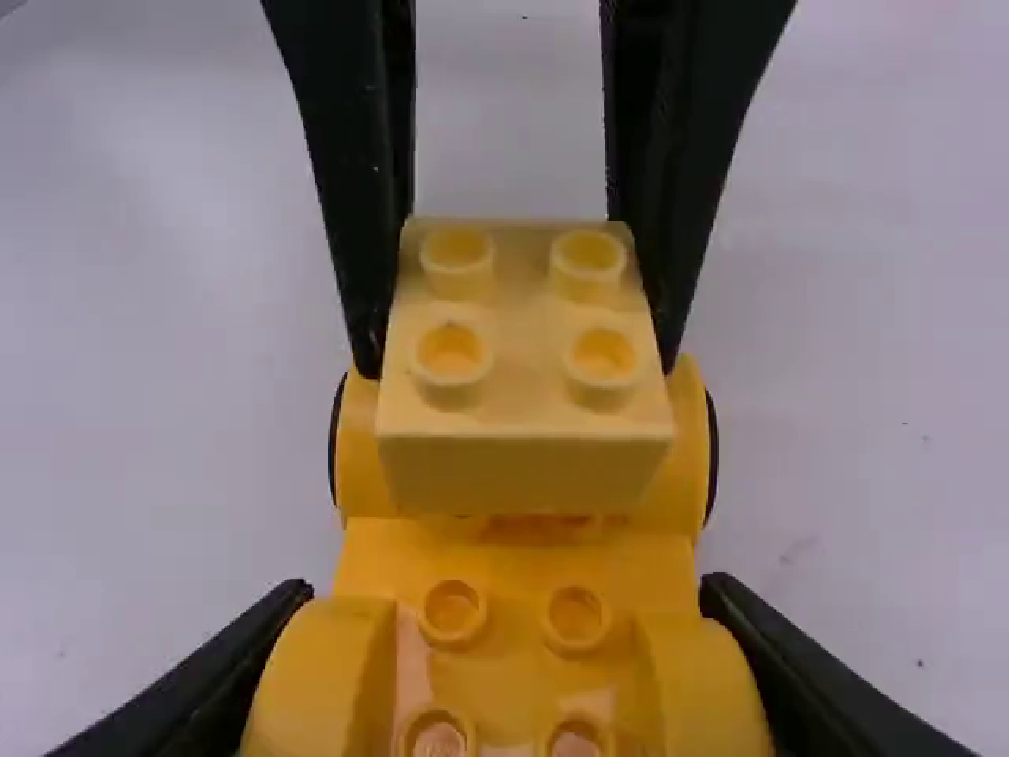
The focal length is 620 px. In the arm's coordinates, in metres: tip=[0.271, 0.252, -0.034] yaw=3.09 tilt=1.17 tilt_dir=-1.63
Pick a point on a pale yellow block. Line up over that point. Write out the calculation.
Pale yellow block: pixel (527, 467)
Spot straight below the gripper: (510, 612)
Error right in the picture ≈ 0.002 m
Error up in the picture ≈ 0.003 m
Picture right, in the arm's axes = (cos(yaw), sin(yaw)) = (cos(3.09), sin(3.09)) = (-0.999, 0.052)
Picture up, in the arm's axes = (-sin(yaw), cos(yaw)) = (-0.052, -0.999)
Move = error right × picture right + error up × picture up = 0.002 × (-0.999, 0.052) + 0.003 × (-0.052, -0.999) = (-0.002, -0.003) m
New position = tip + move = (0.271, 0.252) + (-0.002, -0.003) = (0.269, 0.249) m
Length of the move = √((-0.002)² + (-0.003)²) = 0.004 m
Lined up already (within 0.02 m)? 0.004 < 0.02, so yes
